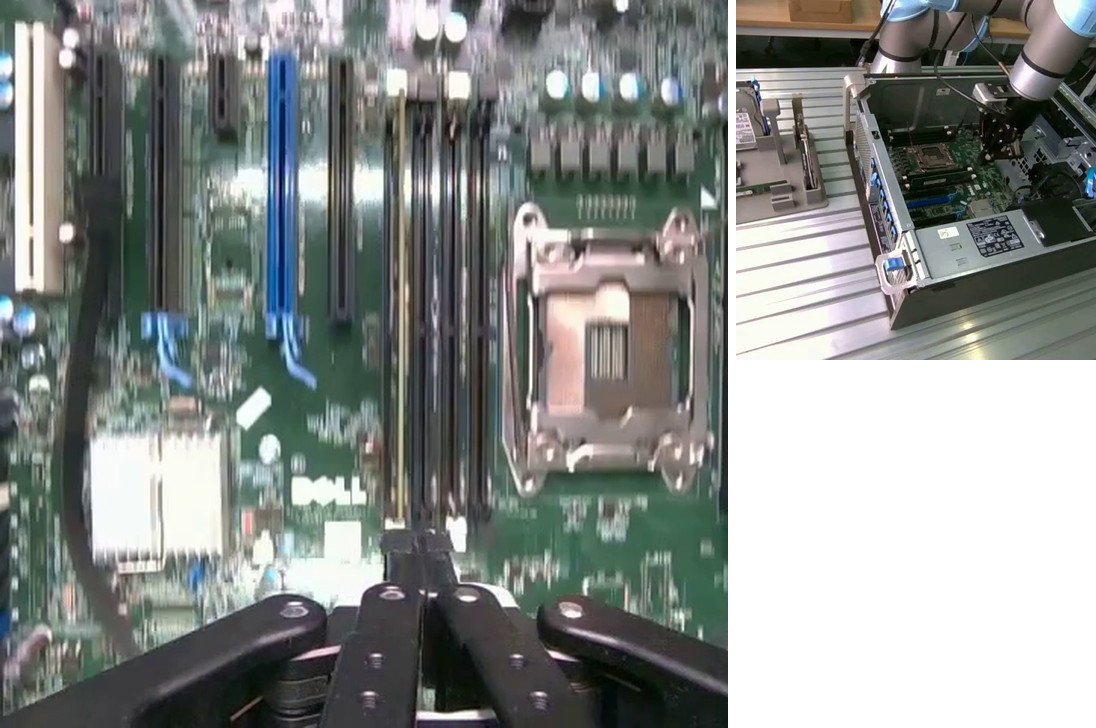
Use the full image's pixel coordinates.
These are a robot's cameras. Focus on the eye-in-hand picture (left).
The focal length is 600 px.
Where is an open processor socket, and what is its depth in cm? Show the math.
Pixel: (606, 349)
Edges: (601, 228), (607, 469)
Apparent size = √((607 − 601)² + (469 − 228)²) = 241 px
Physical size ≈ 8.6 cm
Depth = focal length × physical size / apparent size = 600 × 8.6 / 241 = 21.4 cm
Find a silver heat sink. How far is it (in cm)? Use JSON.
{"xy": [156, 494], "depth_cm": 20.3}
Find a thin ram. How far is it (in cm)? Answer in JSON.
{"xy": [395, 287], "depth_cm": 21.3}
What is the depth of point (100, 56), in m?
0.201
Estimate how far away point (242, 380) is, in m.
0.212
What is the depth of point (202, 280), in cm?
21.1
